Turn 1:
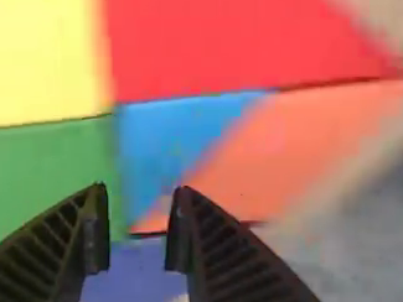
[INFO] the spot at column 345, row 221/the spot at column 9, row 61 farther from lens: The spot at column 345, row 221
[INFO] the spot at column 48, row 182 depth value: 14.1 cm
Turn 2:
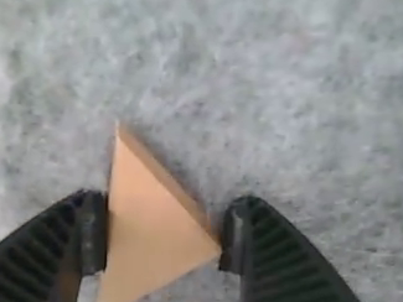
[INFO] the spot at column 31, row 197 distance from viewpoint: 11.6 cm
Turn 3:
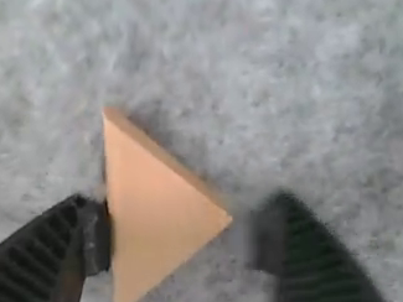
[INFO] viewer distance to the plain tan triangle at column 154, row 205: 11.2 cm
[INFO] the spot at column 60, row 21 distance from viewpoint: 9.6 cm
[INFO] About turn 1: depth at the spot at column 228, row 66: 12.9 cm
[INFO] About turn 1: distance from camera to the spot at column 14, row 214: 14.5 cm
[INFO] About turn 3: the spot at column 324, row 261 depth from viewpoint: 10.5 cm
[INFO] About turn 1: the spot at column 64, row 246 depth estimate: 10.5 cm
